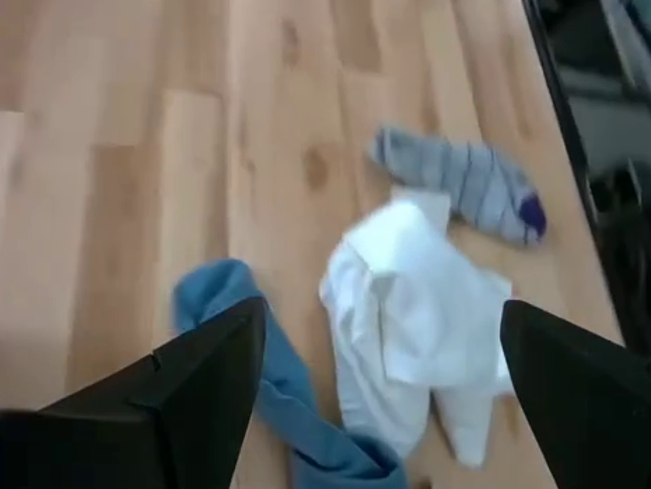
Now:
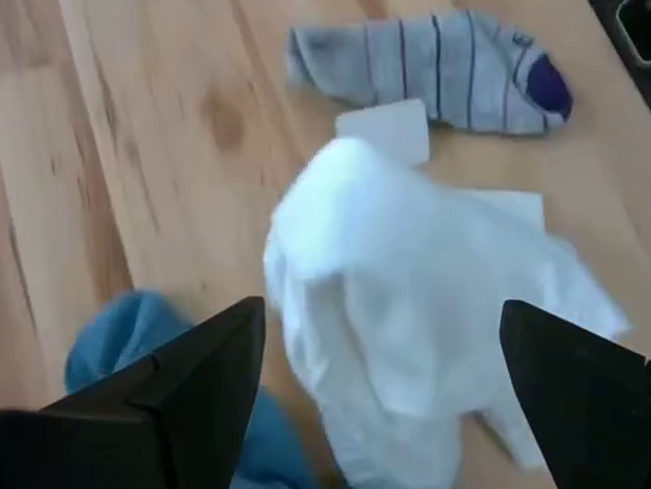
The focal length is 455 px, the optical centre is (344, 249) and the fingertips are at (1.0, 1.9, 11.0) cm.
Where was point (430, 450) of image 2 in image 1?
[406, 415]
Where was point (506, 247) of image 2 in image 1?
[486, 298]
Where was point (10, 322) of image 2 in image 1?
[143, 253]
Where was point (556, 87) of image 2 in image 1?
[538, 216]
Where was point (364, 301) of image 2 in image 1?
[400, 299]
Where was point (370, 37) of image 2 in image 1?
[426, 146]
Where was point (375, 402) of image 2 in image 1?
[383, 369]
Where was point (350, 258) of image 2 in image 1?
[400, 269]
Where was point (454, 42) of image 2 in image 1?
[479, 166]
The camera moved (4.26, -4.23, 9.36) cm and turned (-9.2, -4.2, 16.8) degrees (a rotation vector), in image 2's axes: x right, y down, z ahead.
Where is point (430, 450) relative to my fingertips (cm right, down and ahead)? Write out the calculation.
Same point in image 1: (406, 415)
Lens distortion: small
Corrected for the turn = (406, 415) rotated by (9.2, 4.2, -16.8) degrees = (471, 310)
Disparity in y = 310 − 450 = -140 px
Pixels from centre = 310 − 249 = 61 px
Depth = (focal length × move down − pixels from centre × move ahead) ÷ disparity = (455 × (-4.23) − 61 × 9.36) ÷ (-140) = (-1924.65 − 570.96) ÷ (-140) = -2495.61 ÷ (-140) = 17.8 cm
Right of the camera = (x − centre x) × depth ÷ focal length = (430 − 344) × 17.8 ÷ 455 = 3.4 cm
Down from the camera = (y − centre y) × depth ÷ focal length = (450 − 249) × 17.8 ÷ 455 = 7.9 cm
Offset = (right, down, depth) − fingertips = (3.4, 7.9, 17.8) − (1.0, 1.9, 11.0) = (2.4, 6.0, 6.8) cm
Would the fingertips close on that exact spot? no
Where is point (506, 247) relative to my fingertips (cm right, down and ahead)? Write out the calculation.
Same point in image 1: (486, 298)
Lens distortion: small
Corrected for the turn = (486, 298) rotated by (9.2, 4.2, -16.8) degrees = (521, 177)
Disparity in y = 177 − 247 = -70 px
Pixels from centre = 177 − 249 = -72 px
Depth = (focal length × move down − pixels from centre × move ahead) ÷ disparity = (455 × (-4.23) − (-72) × 9.36) ÷ (-70) = (-1924.65 − (-673.92)) ÷ (-70) = -1250.73 ÷ (-70) = 17.9 cm
Right of the camera = (x − centre x) × depth ÷ focal length = (506 − 344) × 17.9 ÷ 455 = 6.4 cm
Down from the camera = (y − centre y) × depth ÷ focal length = (247 − 249) × 17.9 ÷ 455 = -0.1 cm
Offset = (right, down, depth) − fingertips = (6.4, -0.1, 17.9) − (1.0, 1.9, 11.0) = (5.4, -2.0, 6.9) cm
Would the fingertips close on that exact spot? no
